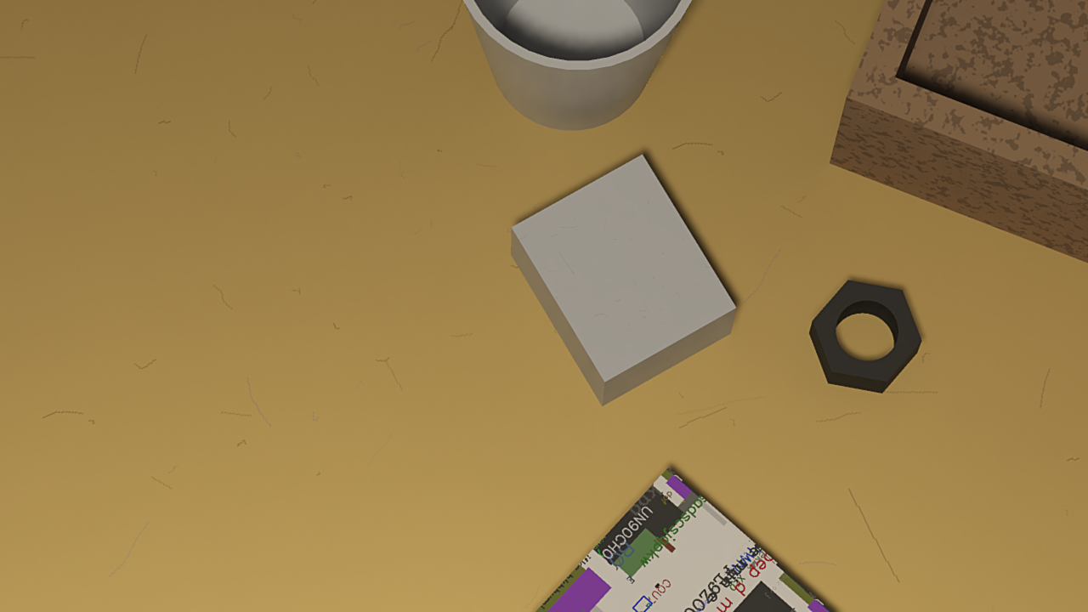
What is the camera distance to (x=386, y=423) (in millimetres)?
1498

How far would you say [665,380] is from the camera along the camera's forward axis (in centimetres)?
150.3

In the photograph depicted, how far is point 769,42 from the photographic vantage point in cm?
153.4

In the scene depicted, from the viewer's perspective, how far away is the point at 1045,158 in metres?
1.446

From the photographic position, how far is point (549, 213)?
1.482 meters

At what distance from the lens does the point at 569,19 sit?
1531mm

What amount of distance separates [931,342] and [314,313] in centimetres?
20.8

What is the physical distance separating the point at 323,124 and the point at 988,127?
23.1 cm

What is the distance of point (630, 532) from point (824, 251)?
124 millimetres

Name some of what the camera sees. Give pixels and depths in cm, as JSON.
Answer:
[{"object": "block", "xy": [622, 280], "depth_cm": 147.6}]

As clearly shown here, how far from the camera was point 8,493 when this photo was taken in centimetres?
149.0

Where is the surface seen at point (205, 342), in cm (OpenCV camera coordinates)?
(-11.4, 1.2, 150.4)

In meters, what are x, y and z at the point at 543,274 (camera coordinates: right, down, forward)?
(0.000, -0.010, 1.476)

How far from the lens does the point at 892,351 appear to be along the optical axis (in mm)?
1489

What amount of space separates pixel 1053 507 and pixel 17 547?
13.57 inches
